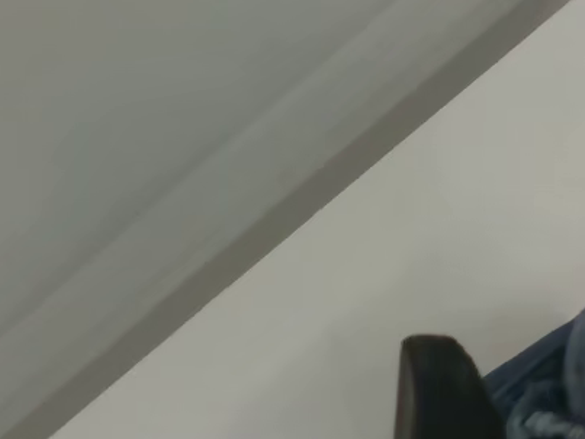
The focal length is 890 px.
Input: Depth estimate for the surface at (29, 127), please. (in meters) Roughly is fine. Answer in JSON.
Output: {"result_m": 0.42}
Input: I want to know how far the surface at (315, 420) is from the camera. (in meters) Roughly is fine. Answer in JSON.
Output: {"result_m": 0.53}
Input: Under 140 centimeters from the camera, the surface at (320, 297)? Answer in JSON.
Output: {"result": true}
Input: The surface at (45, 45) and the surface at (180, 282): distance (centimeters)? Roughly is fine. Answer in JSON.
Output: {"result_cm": 27}
